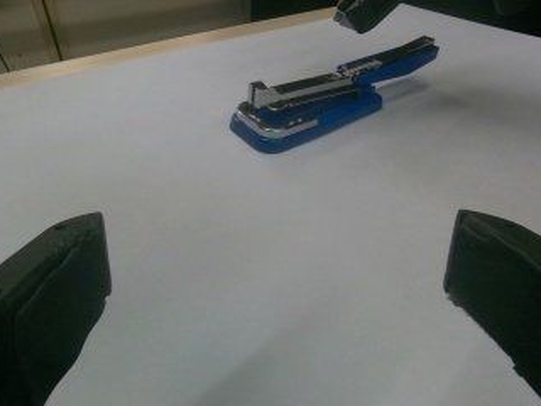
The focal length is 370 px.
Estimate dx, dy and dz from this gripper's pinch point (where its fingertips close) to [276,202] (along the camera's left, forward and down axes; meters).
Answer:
(-0.003, 0.117, -0.008)

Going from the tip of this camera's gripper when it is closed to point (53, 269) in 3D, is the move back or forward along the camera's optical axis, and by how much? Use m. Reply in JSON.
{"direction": "back", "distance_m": 0.048}

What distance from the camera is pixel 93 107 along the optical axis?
0.306m

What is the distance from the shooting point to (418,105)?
34.4 centimetres

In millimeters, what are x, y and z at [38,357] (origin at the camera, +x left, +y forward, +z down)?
(41, 61, 27)

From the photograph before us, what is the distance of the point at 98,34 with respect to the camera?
1342mm

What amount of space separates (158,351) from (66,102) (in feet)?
0.836

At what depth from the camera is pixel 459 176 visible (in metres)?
0.265

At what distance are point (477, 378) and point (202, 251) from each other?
137mm

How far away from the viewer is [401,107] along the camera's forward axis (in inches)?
13.32

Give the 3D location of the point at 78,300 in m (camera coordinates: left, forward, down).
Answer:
(0.040, 0.073, 0.020)

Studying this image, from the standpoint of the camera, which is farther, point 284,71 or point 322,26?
point 322,26

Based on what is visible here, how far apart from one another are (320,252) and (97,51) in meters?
1.495

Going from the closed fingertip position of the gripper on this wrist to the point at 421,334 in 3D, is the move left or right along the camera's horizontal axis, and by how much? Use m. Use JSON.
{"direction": "right", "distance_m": 0.068}

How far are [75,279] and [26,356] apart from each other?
0.017 metres

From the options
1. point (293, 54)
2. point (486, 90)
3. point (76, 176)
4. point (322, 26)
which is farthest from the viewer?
point (322, 26)

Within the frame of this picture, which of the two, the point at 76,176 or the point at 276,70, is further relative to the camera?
the point at 276,70

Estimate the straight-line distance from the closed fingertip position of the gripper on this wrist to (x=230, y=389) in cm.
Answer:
7.6

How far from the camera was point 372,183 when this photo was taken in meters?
0.253

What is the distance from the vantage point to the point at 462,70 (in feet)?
1.359

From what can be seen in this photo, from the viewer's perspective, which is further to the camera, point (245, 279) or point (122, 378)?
point (245, 279)

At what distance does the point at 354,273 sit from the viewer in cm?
19.5

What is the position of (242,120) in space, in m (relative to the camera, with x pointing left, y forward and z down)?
(0.022, 0.278, -0.062)

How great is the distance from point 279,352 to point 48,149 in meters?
0.219

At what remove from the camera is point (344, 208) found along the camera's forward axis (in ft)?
0.759

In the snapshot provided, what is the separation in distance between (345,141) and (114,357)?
0.219 metres

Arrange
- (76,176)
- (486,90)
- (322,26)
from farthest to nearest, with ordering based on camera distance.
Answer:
(322,26)
(486,90)
(76,176)
